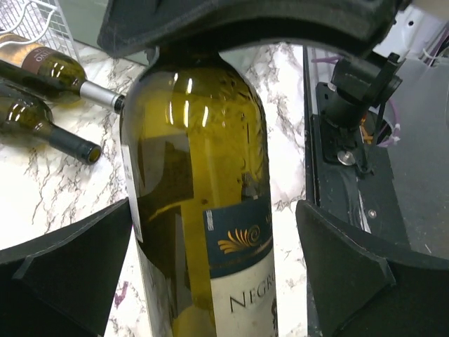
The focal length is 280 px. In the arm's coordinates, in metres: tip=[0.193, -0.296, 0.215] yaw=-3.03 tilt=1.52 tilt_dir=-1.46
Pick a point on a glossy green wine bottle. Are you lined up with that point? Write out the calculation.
Glossy green wine bottle: pixel (27, 126)
Spot straight below the gripper: (214, 206)
Offset right in the image ≈ -0.233 m
Offset up in the image ≈ 0.175 m
Image right, in the arm's axes = (cos(yaw), sin(yaw)) = (cos(-3.03), sin(-3.03)) = (-0.994, -0.111)
Image up, in the arm's axes = (-sin(yaw), cos(yaw)) = (0.111, -0.994)
Move = offset right × image right + offset up × image up = -0.233 × (-0.994, -0.111) + 0.175 × (0.111, -0.994) = (0.251, -0.148) m
New position = tip + move = (0.193, -0.296) + (0.251, -0.148) = (0.444, -0.444) m
Distance to move = √(0.251² + (-0.148)²) = 0.291 m
Lined up (within 0.02 m)? 0.291 ≥ 0.02, so no
